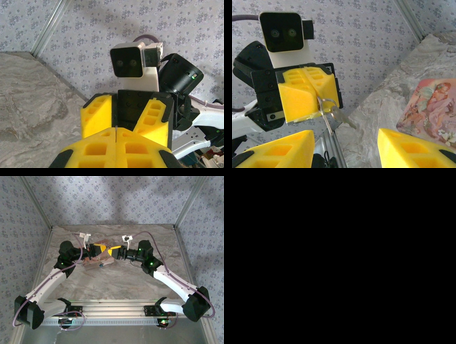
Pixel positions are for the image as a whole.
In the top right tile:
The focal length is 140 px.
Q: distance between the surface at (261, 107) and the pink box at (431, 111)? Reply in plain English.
The distance is about 14 inches.
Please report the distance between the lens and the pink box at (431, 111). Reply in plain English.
It's 13 inches away.
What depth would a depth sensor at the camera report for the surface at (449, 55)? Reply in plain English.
About 20 inches from the camera.
